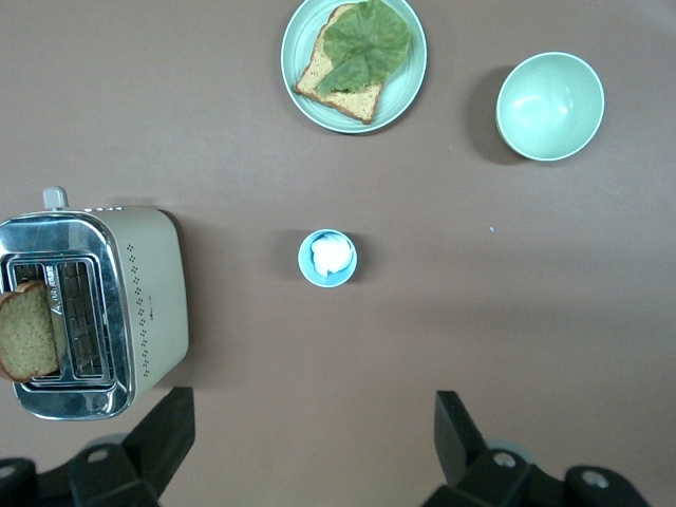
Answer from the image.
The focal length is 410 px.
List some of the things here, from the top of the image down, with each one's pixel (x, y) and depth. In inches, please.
1. mint green plate: [300, 35], 22.3 in
2. green lettuce leaf: [370, 40], 21.5 in
3. bread slice: [361, 105], 22.2 in
4. mint green bowl: [550, 106], 22.0 in
5. small blue bowl: [304, 258], 22.9 in
6. white toaster: [113, 276], 18.0 in
7. bread slice: [27, 341], 17.9 in

